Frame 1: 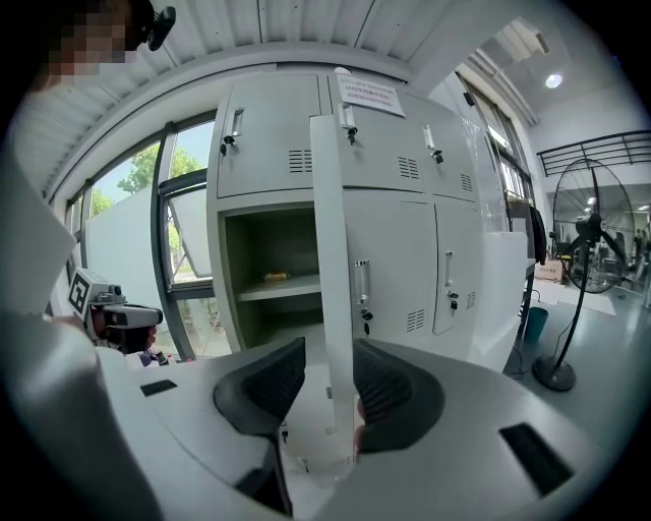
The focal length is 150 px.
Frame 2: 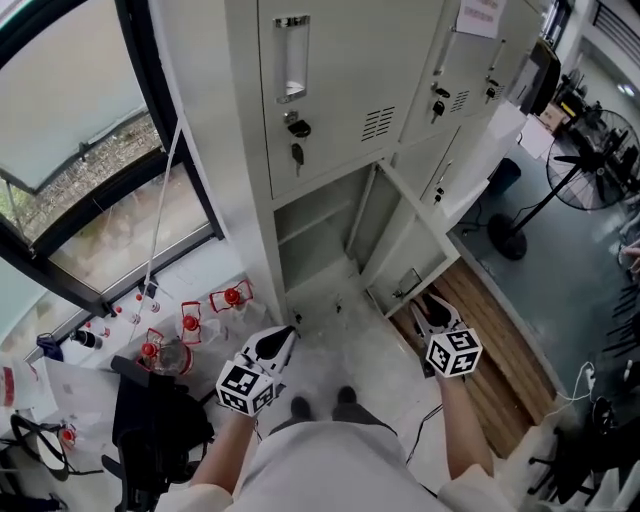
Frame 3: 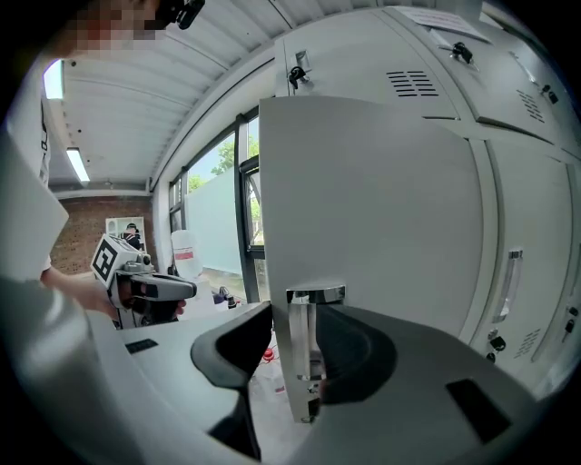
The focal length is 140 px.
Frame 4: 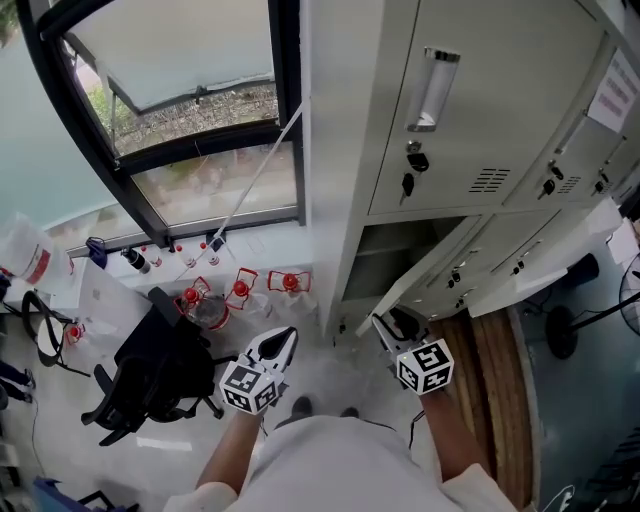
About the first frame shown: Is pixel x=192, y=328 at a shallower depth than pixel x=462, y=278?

no

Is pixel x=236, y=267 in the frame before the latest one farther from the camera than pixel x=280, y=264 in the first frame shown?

yes

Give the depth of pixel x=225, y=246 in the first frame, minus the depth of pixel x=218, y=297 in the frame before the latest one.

-121.2 centimetres

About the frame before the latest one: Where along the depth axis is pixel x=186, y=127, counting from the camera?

131.0 centimetres

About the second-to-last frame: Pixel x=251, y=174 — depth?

131.3 centimetres

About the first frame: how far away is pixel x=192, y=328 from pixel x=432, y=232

180.9 centimetres

